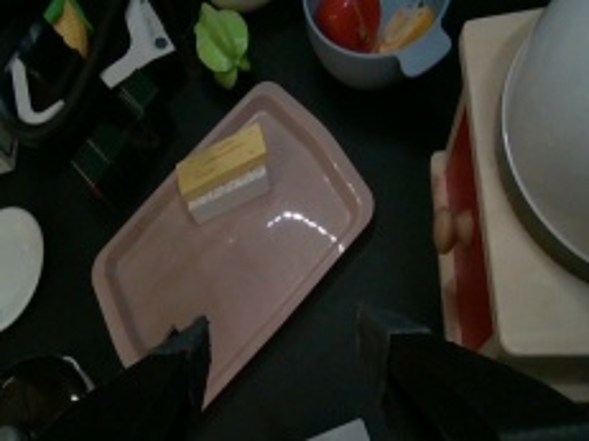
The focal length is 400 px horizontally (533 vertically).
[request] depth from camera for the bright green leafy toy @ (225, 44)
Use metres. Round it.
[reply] 0.36 metres.
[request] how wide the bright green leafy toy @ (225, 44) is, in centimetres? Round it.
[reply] 5 centimetres.
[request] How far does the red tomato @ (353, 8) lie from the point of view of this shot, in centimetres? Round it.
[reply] 32 centimetres.
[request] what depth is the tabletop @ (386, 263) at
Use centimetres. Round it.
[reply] 31 centimetres.
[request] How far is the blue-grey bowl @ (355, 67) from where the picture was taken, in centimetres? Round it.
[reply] 31 centimetres.
